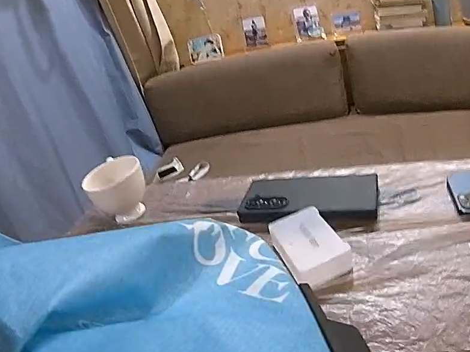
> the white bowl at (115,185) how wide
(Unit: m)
0.078
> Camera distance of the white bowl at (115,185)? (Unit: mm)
478
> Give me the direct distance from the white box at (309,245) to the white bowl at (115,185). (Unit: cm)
26.6
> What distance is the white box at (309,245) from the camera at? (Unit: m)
0.340
